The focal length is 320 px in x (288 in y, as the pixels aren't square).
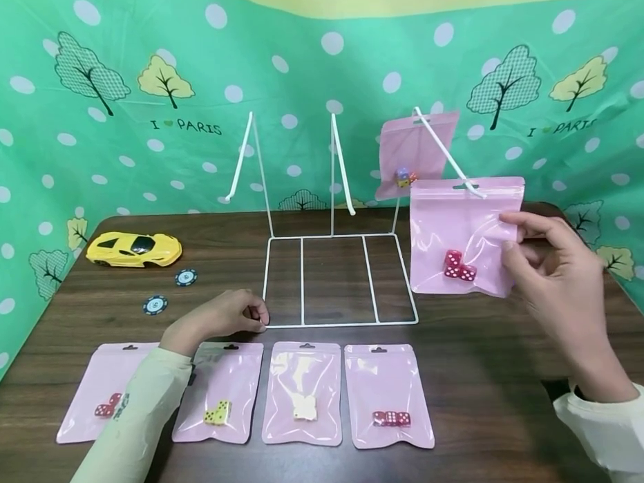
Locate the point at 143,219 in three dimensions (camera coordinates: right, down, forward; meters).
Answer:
(-0.396, -0.053, 0.704)

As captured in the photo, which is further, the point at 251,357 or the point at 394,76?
the point at 251,357

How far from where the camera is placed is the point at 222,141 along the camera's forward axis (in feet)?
1.770

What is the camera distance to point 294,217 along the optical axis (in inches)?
27.33

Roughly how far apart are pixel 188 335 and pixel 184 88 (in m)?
0.380

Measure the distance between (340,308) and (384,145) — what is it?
29.4 cm

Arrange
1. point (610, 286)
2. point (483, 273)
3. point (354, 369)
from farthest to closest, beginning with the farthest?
point (610, 286) → point (354, 369) → point (483, 273)

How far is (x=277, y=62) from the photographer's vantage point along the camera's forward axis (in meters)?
0.435

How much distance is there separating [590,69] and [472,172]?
8.20 inches

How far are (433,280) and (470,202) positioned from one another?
102 millimetres

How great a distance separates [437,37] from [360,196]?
1.061 ft

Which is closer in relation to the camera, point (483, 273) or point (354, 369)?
point (483, 273)

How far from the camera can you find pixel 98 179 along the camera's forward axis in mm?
623

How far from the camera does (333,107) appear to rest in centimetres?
46.9

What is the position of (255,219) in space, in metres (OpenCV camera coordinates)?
(-0.147, -0.055, 0.704)

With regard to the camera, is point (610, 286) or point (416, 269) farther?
point (610, 286)

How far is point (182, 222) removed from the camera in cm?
70.0

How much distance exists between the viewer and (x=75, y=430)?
0.415 meters

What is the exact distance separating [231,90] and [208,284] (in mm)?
361

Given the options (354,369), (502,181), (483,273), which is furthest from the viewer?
(354,369)

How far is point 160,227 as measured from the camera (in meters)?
0.685

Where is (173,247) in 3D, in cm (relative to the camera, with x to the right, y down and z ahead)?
(-28.7, 1.3, 61.4)

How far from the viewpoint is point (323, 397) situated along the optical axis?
443mm
